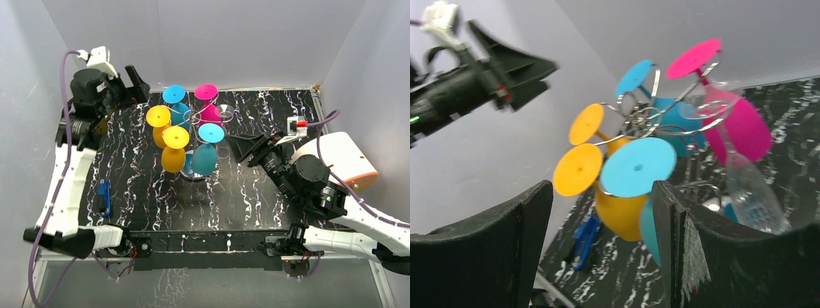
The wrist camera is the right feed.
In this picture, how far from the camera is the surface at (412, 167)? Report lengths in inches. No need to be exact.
The camera is 24in from the surface at (412, 167).
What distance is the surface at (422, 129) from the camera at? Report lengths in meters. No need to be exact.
It's about 0.33m away.
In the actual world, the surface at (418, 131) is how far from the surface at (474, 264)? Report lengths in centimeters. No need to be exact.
About 35cm.
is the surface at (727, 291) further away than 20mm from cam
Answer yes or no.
Yes.
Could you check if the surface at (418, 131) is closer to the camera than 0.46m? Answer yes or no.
Yes.
